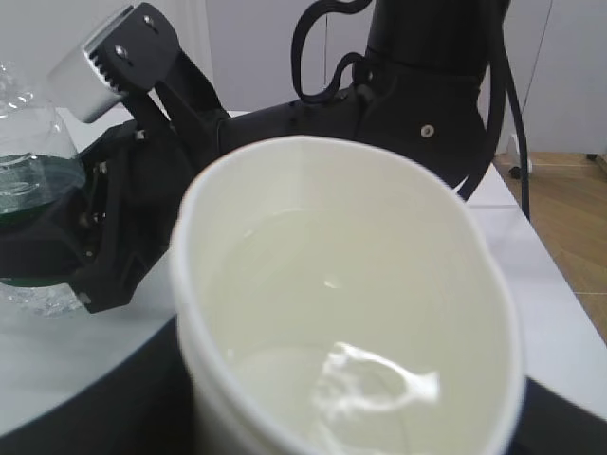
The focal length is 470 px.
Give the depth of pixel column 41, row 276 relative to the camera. around 21.7 cm
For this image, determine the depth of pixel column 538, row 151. around 212.8 cm
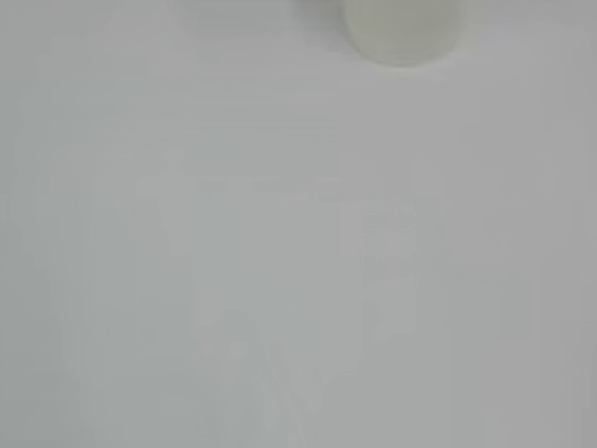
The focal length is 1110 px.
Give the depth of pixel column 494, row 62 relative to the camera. around 51.2 cm
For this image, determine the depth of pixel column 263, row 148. around 48.0 cm
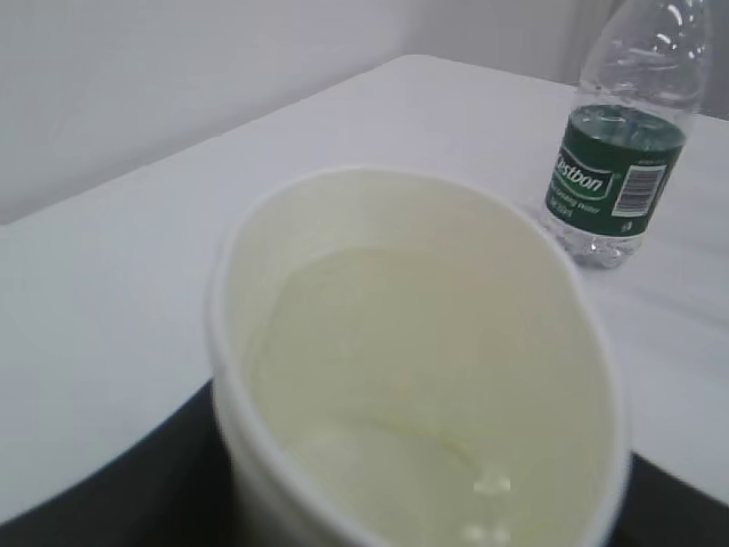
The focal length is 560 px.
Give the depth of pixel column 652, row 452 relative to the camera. around 22.3 cm
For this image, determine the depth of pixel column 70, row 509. around 6.8 cm
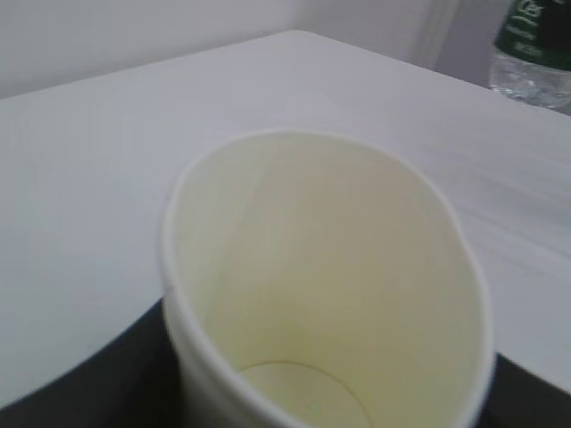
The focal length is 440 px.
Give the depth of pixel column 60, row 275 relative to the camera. around 22.8 cm
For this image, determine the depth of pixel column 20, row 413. around 6.4 cm
